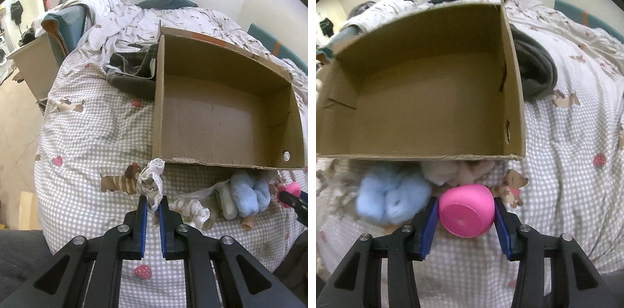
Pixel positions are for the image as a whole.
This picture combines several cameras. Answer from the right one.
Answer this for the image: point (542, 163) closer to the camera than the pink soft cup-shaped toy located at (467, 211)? Nope.
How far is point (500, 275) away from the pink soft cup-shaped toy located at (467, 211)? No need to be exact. 8 cm.
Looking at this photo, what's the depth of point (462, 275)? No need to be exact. 10 cm.
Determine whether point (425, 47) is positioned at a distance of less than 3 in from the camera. Nope.
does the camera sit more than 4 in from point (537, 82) Yep.
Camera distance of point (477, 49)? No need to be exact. 17 cm.
